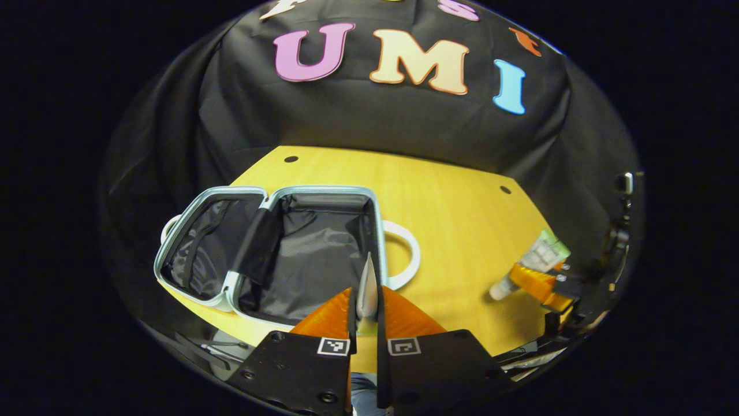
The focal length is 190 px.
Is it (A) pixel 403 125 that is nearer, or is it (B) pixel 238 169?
(A) pixel 403 125

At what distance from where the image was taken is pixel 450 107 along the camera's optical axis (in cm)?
50.7

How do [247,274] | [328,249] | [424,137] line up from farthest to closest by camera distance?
[424,137]
[328,249]
[247,274]

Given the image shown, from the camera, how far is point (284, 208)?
38.4 cm

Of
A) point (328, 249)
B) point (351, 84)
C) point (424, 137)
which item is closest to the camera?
point (328, 249)

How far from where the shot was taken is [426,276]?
31.4cm

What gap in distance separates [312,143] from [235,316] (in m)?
0.717

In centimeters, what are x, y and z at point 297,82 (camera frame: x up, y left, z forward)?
(53.0, 26.4, 47.4)

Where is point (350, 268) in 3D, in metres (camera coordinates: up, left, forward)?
(-0.116, 0.035, 0.311)

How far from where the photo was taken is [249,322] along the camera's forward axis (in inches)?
7.98

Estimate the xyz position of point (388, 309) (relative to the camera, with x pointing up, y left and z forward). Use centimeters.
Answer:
(-7.0, -1.2, 10.0)

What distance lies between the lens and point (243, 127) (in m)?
0.619

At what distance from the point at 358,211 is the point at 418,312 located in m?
0.327

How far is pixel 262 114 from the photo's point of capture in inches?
22.83

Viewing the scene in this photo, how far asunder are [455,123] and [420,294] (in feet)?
2.071

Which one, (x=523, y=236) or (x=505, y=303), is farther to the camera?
(x=523, y=236)

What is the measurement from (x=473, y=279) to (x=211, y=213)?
63.6 cm

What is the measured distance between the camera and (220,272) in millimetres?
236

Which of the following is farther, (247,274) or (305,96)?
(305,96)

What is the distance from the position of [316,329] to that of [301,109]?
0.746 metres

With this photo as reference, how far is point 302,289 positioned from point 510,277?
0.335 metres

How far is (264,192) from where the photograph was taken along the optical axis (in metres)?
0.373

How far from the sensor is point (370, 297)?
108 millimetres
